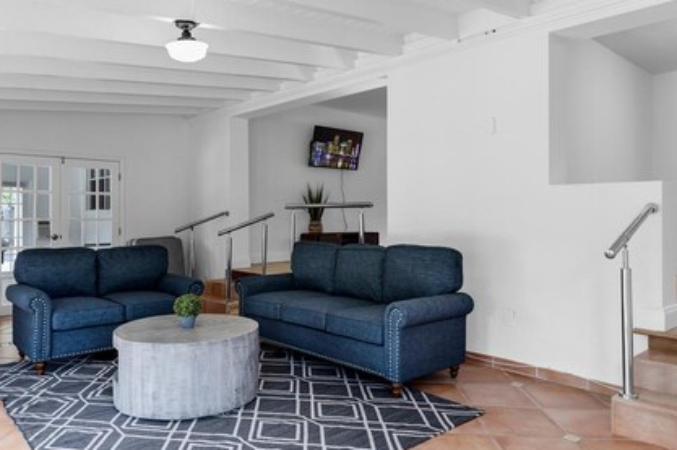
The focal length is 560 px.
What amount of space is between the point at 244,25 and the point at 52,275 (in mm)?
2740

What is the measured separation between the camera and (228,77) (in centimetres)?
557

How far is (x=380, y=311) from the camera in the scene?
3.92 metres

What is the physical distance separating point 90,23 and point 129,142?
3.65 meters

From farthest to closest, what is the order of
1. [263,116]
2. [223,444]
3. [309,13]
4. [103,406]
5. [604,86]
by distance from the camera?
[263,116] → [604,86] → [309,13] → [103,406] → [223,444]

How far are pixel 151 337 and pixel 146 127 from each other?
473 centimetres

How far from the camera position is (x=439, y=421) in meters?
3.30

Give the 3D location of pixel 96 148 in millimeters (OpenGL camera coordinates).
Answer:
(-3115, 981, -7000)

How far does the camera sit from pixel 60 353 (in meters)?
4.21

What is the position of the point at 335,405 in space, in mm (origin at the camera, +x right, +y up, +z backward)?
(-26, -1140, -3541)

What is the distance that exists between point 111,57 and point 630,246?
4.06 m

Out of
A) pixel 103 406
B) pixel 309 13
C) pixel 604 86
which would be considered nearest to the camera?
pixel 103 406

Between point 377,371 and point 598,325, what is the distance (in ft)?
4.98

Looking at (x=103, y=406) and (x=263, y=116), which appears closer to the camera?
(x=103, y=406)

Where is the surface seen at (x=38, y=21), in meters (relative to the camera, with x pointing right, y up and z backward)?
(-2.03, 1.37, -3.64)

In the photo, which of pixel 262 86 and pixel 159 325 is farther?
pixel 262 86

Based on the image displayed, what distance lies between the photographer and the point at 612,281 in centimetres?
377

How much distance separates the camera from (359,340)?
3.84m

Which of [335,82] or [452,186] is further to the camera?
[335,82]

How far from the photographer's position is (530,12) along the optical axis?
13.2 ft

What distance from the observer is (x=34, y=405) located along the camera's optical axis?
11.5 feet

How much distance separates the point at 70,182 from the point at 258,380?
436cm

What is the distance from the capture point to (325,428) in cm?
318
